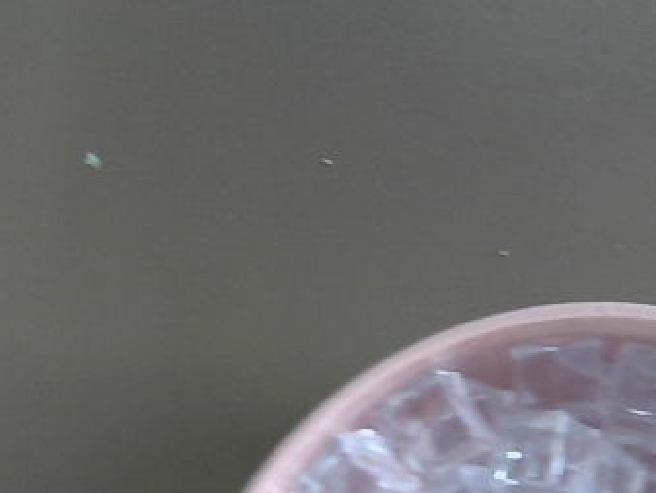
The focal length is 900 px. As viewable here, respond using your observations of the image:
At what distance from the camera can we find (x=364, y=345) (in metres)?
0.315

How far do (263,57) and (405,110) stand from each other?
5.5cm

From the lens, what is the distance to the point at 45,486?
0.318 metres

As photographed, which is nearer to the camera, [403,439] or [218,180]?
[403,439]

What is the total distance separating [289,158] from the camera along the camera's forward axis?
0.324m

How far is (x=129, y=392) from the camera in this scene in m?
0.320

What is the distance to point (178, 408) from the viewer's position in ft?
1.042

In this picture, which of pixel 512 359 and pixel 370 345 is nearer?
pixel 512 359

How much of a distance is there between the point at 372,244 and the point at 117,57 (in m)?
0.115

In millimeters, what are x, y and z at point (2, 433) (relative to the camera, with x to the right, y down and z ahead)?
(-116, 67, 322)

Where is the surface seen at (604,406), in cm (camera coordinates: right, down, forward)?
(7.4, 4.3, 23.8)

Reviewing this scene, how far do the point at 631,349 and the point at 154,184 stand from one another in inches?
6.94

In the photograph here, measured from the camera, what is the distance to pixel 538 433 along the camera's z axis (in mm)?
236

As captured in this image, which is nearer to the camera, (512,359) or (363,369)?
(512,359)

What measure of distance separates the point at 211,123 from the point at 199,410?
0.102 m

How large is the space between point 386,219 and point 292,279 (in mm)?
39

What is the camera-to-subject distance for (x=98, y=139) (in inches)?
13.01

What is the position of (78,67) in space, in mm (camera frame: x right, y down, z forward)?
(-90, -65, 334)

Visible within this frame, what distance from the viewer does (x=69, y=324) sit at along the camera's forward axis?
32.4 cm

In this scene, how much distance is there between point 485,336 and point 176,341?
0.426 feet

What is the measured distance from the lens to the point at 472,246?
1.036ft
